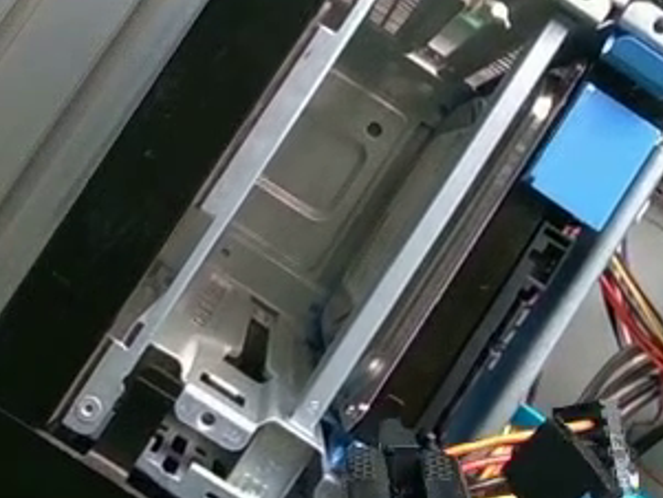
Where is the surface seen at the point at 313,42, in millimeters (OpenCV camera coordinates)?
(-4, -42, 174)

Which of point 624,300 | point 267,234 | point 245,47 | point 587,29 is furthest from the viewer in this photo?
point 267,234

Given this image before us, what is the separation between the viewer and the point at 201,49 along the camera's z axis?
167 mm

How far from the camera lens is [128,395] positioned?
0.177 meters

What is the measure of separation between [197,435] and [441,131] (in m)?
0.169

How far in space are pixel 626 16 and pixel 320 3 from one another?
6.9cm

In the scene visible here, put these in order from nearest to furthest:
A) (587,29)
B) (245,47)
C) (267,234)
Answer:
(245,47), (587,29), (267,234)

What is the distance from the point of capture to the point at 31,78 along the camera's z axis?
0.337 m

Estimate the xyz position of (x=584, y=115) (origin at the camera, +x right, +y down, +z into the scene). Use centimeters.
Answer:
(5.5, -2.9, 18.8)

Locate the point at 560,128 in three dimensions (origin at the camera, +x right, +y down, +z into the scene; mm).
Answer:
(49, -26, 186)

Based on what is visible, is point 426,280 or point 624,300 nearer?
point 426,280

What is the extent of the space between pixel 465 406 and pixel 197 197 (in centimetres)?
7.7

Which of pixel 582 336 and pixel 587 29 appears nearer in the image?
pixel 587 29

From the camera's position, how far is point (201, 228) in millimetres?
176

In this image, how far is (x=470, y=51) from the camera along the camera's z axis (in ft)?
0.906

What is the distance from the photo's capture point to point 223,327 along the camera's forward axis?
252 mm

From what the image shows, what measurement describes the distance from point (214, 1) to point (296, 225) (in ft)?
0.592

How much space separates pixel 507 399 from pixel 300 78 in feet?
0.284

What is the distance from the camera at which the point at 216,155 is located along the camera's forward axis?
16.9 cm

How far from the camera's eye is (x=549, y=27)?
18.9cm

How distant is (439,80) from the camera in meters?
0.332

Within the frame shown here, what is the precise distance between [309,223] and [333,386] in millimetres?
154

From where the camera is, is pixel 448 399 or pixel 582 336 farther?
pixel 582 336
